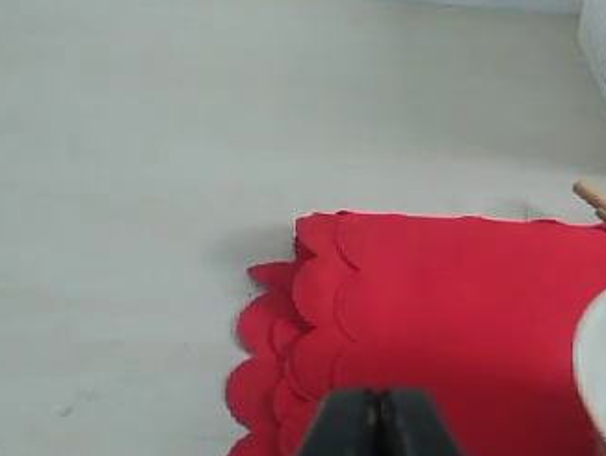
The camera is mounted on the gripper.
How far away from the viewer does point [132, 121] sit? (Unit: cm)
50.5 centimeters.
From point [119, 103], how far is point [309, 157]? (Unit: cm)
11.4 centimeters.
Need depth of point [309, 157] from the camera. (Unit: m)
0.489 meters.
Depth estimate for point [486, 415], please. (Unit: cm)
34.0 centimeters.
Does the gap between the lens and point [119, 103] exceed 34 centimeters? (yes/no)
Yes.
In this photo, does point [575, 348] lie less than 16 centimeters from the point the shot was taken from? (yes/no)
No.
